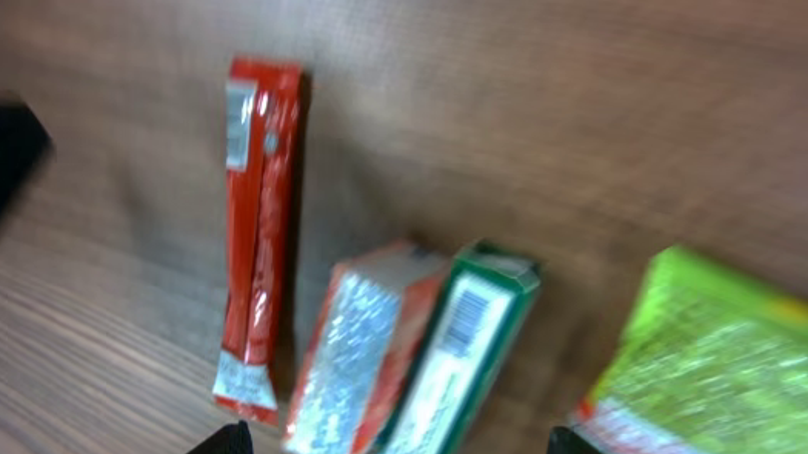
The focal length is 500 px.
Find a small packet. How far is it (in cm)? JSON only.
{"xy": [387, 283], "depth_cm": 14.5}
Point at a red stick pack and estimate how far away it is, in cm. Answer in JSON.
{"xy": [263, 83], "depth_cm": 19.1}
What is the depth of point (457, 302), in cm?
15.2
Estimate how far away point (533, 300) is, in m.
0.180
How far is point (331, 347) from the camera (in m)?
0.151
